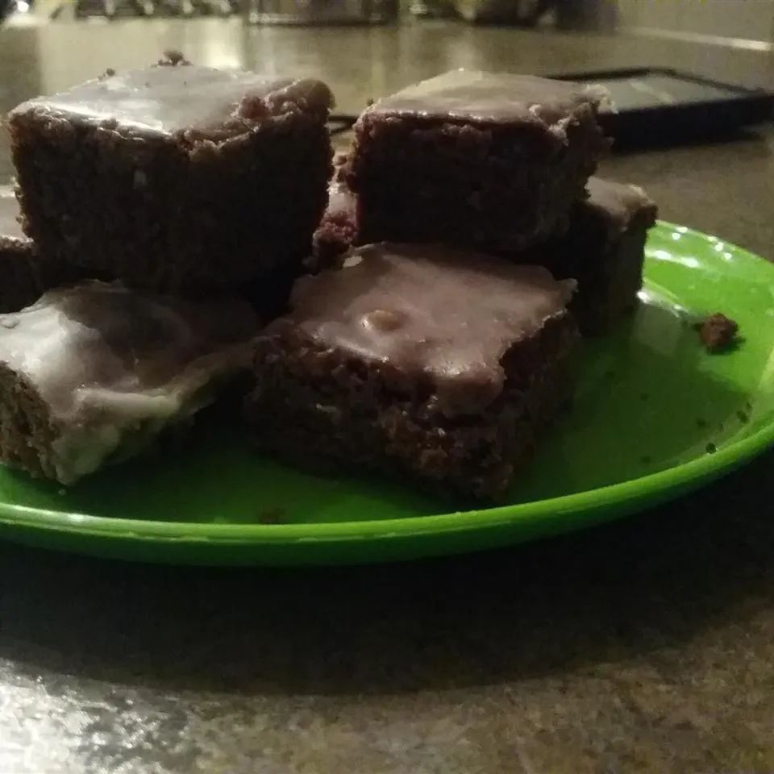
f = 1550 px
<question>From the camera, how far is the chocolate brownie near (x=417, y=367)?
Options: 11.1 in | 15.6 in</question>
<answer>11.1 in</answer>
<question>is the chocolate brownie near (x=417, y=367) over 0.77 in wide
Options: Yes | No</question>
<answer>Yes</answer>
